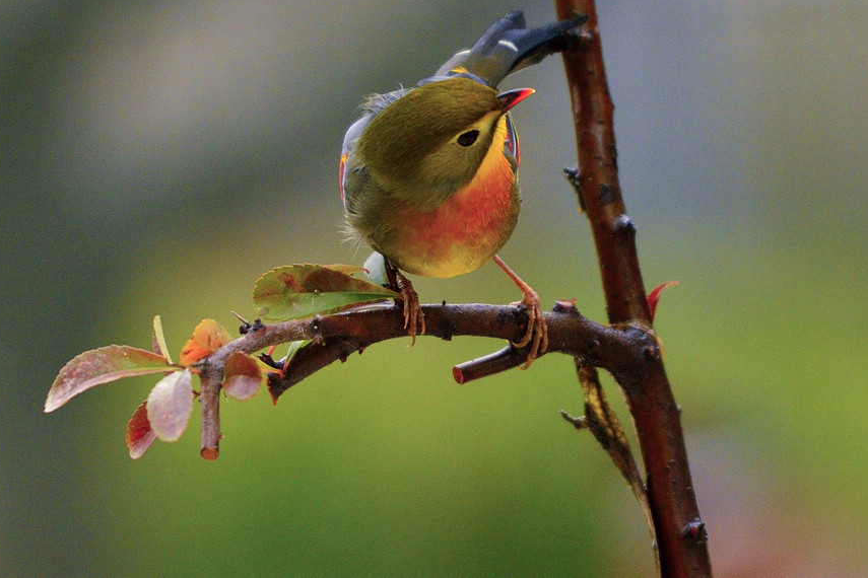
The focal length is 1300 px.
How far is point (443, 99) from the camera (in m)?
0.357
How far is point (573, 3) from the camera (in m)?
0.366
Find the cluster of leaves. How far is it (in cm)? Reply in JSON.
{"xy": [203, 345], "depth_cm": 29.4}
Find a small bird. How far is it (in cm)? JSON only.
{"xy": [446, 169], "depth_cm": 36.6}
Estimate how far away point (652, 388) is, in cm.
35.4
